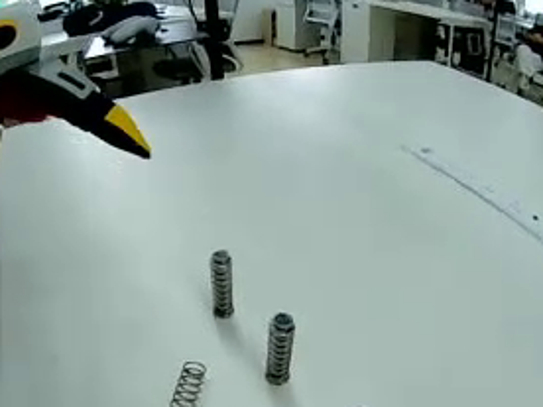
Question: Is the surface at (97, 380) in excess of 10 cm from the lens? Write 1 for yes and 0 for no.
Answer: 1

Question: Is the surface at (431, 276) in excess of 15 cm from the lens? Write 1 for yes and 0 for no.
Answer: 1

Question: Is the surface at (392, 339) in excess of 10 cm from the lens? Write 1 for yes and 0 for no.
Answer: 1

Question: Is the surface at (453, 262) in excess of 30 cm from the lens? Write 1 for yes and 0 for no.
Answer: 1

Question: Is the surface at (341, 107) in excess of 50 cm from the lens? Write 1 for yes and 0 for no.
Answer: 1

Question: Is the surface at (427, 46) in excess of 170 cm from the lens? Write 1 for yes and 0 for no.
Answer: 1

